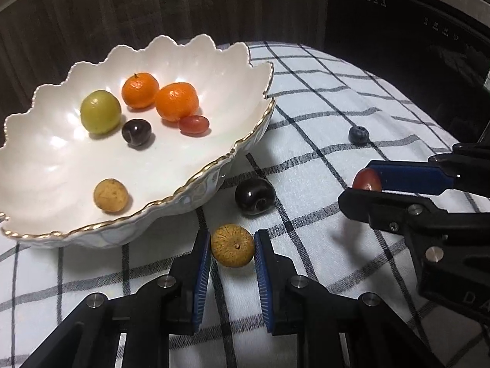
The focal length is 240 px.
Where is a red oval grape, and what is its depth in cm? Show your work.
Location: (192, 125)
Endpoints: (178, 125), (209, 125)
Size in pixels = 209 - 178 = 31 px
Real size ≈ 2.9 cm
Depth = focal length × real size / size in pixels = 240 × 2.9 / 31 = 22.5 cm
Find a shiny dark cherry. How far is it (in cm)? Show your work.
Location: (255, 195)
Endpoints: (235, 202), (274, 189)
Size in pixels = √((274 - 235)² + (202 - 189)²) = 41 px
Real size ≈ 2.9 cm
Depth = focal length × real size / size in pixels = 240 × 2.9 / 41 = 17.0 cm
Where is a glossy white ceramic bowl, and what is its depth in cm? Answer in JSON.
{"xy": [48, 167], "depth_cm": 20.0}
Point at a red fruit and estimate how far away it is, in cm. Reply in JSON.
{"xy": [367, 179], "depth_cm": 12.5}
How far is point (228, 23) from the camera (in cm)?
59.9
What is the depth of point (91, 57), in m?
0.524
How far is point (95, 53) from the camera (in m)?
0.523
